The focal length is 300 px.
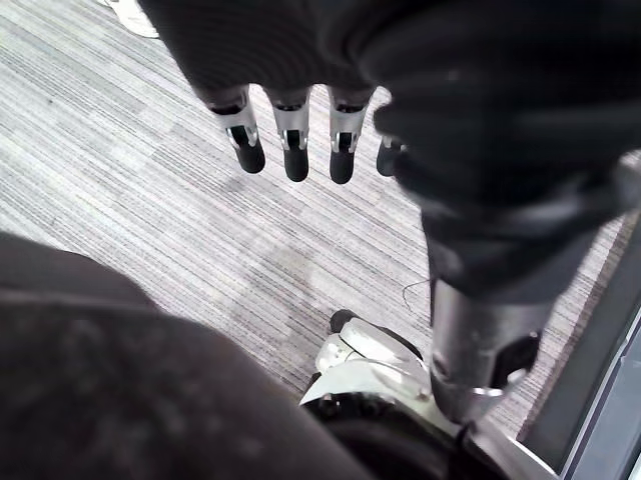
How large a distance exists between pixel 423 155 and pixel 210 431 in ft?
0.225

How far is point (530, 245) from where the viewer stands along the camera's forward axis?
61 millimetres

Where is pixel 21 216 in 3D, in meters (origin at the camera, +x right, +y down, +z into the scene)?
(-0.610, -0.065, 0.597)

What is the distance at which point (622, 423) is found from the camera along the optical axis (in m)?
0.421

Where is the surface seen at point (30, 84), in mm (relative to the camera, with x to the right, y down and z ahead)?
(-649, -358, 649)

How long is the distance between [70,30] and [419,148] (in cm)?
97.6

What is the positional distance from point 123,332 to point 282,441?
0.138 feet

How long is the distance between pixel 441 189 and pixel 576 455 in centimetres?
55.9

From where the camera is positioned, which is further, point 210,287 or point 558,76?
point 210,287

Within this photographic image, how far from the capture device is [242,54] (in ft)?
0.252

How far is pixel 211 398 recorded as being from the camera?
6.2 centimetres

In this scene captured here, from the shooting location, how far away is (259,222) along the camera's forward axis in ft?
1.971

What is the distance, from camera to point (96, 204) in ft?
1.978

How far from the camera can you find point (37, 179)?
611 millimetres

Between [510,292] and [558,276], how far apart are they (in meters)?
0.010

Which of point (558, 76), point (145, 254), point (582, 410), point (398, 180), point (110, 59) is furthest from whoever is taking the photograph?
point (110, 59)

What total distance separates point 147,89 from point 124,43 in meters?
0.131

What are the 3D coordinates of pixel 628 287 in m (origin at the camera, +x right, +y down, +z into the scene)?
(0.508, 0.065, 0.513)

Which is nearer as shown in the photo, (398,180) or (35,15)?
(398,180)

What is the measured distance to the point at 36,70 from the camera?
25.77 inches

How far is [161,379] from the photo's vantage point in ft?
0.203

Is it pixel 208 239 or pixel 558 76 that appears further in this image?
pixel 208 239

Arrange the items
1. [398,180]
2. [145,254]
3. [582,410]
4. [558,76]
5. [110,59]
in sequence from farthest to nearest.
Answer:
[110,59] → [145,254] → [582,410] → [398,180] → [558,76]
